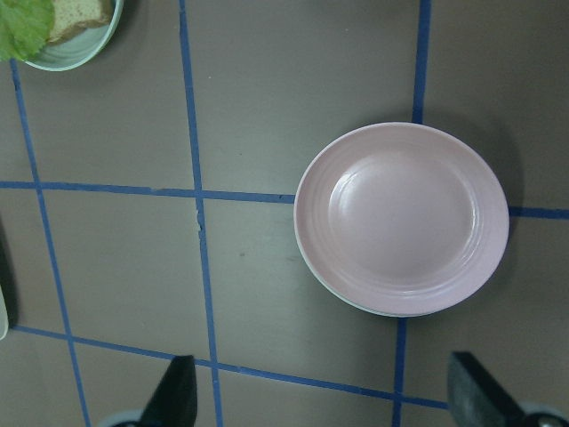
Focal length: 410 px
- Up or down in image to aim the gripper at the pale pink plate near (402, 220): Up.
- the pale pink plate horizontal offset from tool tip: 4.1 inches to the right.
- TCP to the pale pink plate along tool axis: 10.6 inches.
